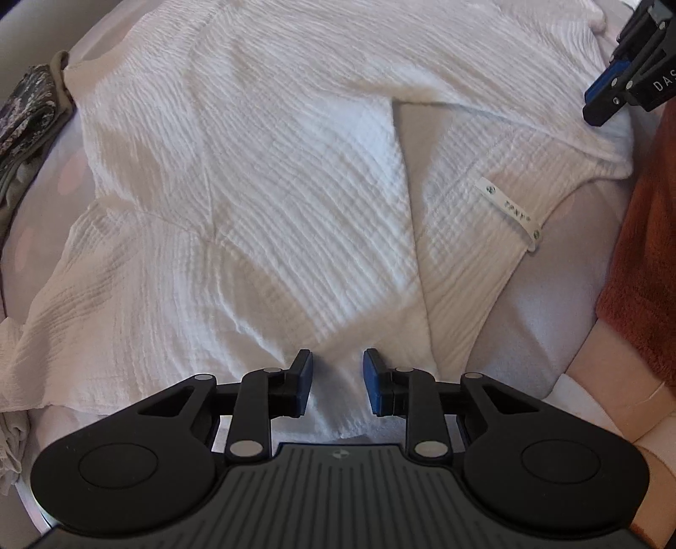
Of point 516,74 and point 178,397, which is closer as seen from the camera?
point 178,397

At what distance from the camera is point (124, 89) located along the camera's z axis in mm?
267

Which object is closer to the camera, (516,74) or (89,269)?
(516,74)

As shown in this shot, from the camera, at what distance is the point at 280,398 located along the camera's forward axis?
0.098 meters

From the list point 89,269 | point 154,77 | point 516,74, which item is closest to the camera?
point 516,74

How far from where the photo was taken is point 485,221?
16.2 cm

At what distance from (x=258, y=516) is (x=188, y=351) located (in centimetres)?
15.6

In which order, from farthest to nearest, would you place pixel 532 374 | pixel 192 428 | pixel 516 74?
pixel 516 74
pixel 532 374
pixel 192 428

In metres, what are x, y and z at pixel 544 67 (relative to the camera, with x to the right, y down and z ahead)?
(0.165, -0.173, 0.168)

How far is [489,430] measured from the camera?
6.3 centimetres

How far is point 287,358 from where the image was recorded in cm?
16.5

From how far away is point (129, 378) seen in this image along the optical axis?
185 mm

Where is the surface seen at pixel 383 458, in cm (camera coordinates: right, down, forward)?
(0.9, 3.7, 5.8)

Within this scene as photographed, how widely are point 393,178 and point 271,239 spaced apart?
80 mm

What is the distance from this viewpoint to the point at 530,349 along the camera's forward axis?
15.4 centimetres

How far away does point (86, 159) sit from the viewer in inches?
10.17

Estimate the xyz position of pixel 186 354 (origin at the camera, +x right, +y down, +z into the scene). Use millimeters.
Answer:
(-94, 45, 176)

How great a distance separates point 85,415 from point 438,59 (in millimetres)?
415

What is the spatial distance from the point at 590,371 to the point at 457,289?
98 mm

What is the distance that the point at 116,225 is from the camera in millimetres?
207

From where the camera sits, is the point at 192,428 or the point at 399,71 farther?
the point at 399,71

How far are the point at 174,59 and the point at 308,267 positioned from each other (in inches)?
11.89

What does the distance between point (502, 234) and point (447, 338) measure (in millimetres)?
66
